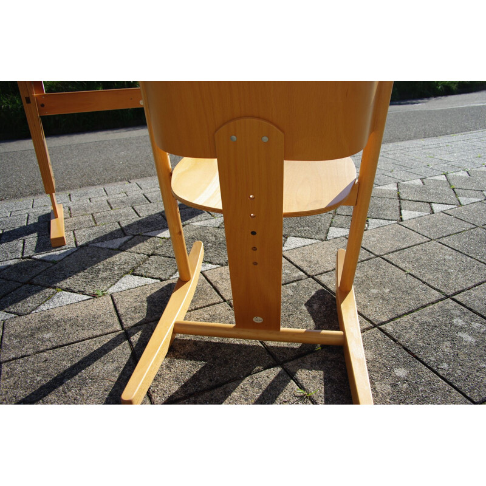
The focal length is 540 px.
Seen from the camera, the chair base runner at [164, 331] lies at a depth of 1142 mm.
Between the grey paving stone at [384, 290] and the curved plywood backrest at [268, 101], the distance is 677 mm.
The curved plywood backrest at [268, 101] lies at roughly 839 mm from the camera.
Between the paving stone at [201, 358] and the grey paving stone at [384, 290], the greater distance from the camera belongs to the grey paving stone.
